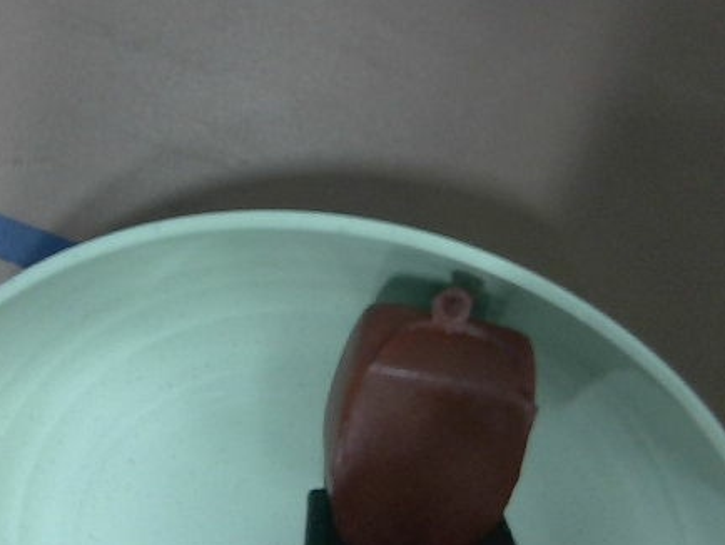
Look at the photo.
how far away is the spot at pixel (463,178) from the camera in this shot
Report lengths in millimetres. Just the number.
156

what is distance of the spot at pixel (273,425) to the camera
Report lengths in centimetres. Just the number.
17.0

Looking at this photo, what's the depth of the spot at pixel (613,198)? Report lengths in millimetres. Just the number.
155

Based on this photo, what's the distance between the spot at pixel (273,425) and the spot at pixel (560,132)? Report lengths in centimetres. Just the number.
8.6

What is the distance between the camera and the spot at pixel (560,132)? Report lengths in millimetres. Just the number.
152

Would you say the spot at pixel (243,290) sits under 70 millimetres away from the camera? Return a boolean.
false

